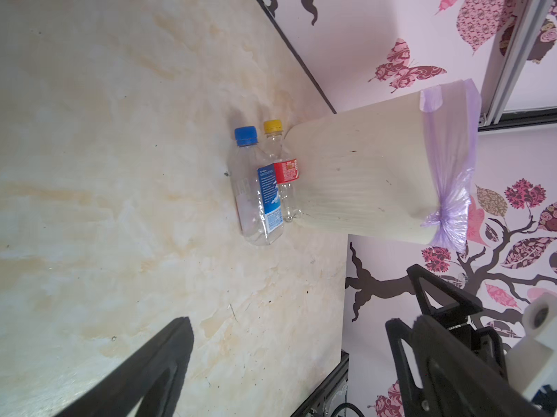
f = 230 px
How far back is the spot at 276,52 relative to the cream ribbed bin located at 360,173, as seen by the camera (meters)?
around 0.090 m
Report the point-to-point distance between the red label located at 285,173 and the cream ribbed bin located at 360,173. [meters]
around 0.116 m
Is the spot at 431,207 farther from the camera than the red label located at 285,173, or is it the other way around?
the red label located at 285,173
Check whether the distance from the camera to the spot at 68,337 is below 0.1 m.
no
